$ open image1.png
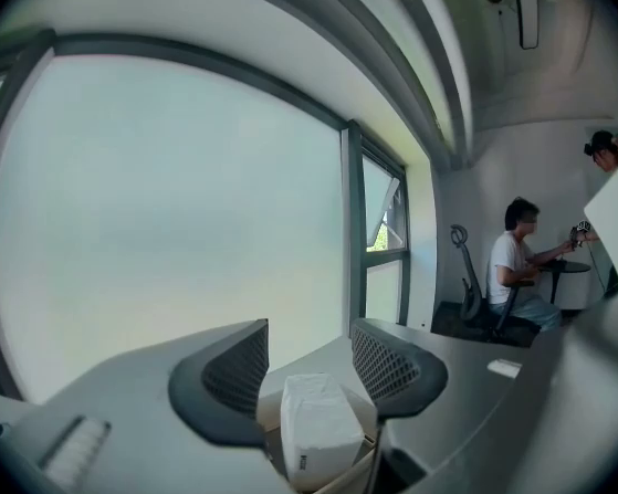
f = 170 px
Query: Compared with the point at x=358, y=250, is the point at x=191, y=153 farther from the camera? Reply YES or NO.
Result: NO
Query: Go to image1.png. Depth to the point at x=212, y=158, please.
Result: The depth of the point at x=212, y=158 is 496 millimeters.
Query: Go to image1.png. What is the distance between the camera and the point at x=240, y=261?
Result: The camera depth at the point at x=240, y=261 is 581 millimeters.
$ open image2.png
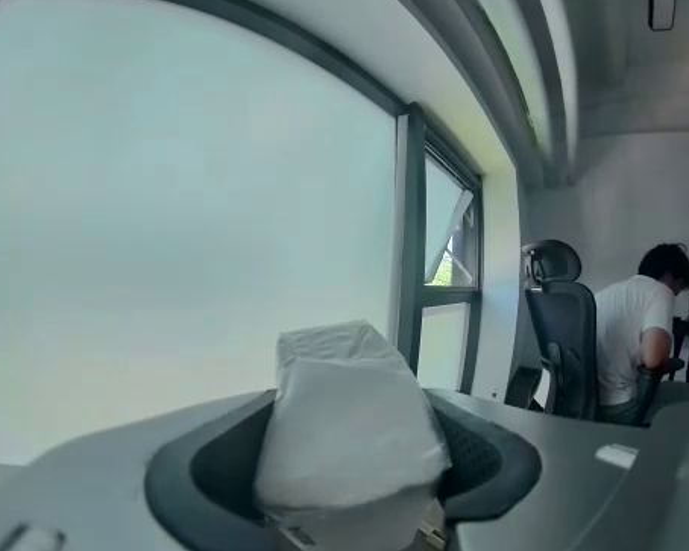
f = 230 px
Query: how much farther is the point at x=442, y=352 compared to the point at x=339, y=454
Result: Behind the point at x=339, y=454, at a greater camera distance, sits the point at x=442, y=352, by 1223 millimeters.
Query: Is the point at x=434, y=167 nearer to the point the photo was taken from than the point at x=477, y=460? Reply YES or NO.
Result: NO
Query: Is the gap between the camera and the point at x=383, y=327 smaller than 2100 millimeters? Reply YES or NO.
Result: YES
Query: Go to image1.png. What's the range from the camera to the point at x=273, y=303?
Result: The depth of the point at x=273, y=303 is 671 millimeters.
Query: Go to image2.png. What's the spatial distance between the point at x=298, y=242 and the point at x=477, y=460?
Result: The point at x=477, y=460 lies at a distance from the point at x=298, y=242 of about 642 millimeters.
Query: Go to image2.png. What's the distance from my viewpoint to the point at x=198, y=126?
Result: The point at x=198, y=126 is at a depth of 451 millimeters.
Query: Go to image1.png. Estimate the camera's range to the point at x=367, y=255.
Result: The z-distance from the camera to the point at x=367, y=255 is 1002 millimeters.
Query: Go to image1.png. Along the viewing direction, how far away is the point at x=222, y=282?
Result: The point at x=222, y=282 has a depth from the camera of 539 millimeters.
